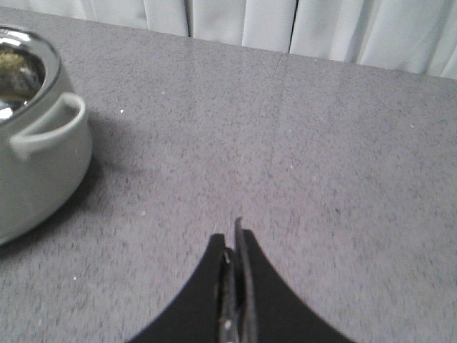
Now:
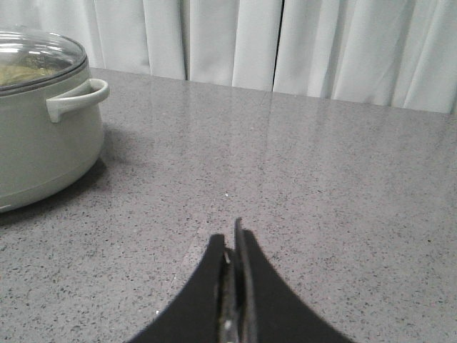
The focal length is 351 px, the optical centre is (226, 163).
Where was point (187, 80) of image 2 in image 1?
[190, 37]
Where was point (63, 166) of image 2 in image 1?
[44, 199]
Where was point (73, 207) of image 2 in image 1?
[62, 237]
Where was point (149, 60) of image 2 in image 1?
[145, 12]
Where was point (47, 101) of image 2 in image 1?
[11, 141]
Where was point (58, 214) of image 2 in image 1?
[46, 246]
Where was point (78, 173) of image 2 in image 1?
[64, 198]
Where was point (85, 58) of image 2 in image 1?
[58, 63]
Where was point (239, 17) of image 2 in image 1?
out of view
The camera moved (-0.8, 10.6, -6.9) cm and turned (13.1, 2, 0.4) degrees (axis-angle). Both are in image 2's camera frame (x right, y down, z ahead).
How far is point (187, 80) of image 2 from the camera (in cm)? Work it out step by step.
In image 1: (190, 37)
Lens distortion: small
Corrected for the turn = (190, 37) rotated by (-13.1, -2, -0.4) degrees = (179, 122)
Parallax in y = 122 − 80 = 42 px
Pixels from centre = 122 − 163 = -41 px
Depth = (focal length × move down − pixels from centre × move ahead) ÷ parallax = (351 × 10.6 − (-41) × (-6.9)) ÷ 42 = (3720.6 − 282.9) ÷ 42 = 3437.7 ÷ 42 = 81.8 cm
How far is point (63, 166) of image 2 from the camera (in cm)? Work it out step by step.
In image 1: (44, 199)
Lens distortion: small
Corrected for the turn = (44, 199) rotated by (-13.1, -2, -0.4) degrees = (18, 287)
Parallax in y = 287 − 166 = 121 px
Pixels from centre = 287 − 163 = 124 px
Depth = (focal length × move down − pixels from centre × move ahead) ÷ parallax = (351 × 10.6 − 124 × (-6.9)) ÷ 121 = (3720.6 − (-855.6)) ÷ 121 = 4576.2 ÷ 121 = 37.8 cm
